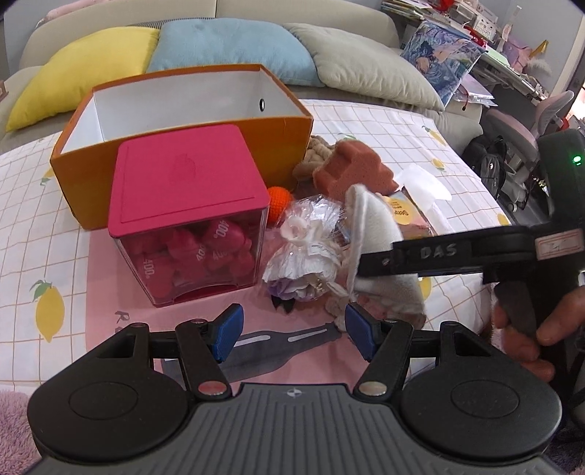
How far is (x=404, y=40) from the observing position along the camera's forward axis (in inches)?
45.86

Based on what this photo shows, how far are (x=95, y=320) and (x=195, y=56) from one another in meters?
0.556

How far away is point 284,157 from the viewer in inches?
12.19

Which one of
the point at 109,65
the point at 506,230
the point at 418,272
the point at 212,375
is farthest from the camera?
the point at 109,65

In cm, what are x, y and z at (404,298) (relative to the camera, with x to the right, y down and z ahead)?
(8.4, 4.1, 19.4)

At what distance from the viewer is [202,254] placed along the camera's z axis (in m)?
0.210

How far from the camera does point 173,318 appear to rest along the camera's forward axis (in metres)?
0.242

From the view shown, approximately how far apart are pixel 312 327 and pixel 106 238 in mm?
262

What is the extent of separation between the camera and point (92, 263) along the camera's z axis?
0.827 ft

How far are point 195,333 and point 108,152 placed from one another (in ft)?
0.732

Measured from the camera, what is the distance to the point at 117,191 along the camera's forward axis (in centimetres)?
16.9

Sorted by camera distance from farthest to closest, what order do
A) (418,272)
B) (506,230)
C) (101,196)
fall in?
(101,196) → (418,272) → (506,230)

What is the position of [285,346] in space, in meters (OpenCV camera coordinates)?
(-0.009, 0.097, 0.249)

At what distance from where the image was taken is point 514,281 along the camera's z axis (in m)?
0.116

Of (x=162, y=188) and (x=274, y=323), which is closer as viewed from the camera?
(x=162, y=188)

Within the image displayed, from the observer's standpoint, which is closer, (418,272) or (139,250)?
(418,272)

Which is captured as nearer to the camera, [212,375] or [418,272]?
[212,375]

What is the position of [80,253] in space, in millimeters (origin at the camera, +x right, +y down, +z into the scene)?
(-259, 10, 255)

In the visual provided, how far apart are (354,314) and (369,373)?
0.060m

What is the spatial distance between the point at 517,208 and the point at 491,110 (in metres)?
0.625

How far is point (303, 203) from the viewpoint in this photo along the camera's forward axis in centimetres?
28.2

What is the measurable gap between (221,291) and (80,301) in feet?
0.539

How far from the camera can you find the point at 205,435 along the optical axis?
0.043m
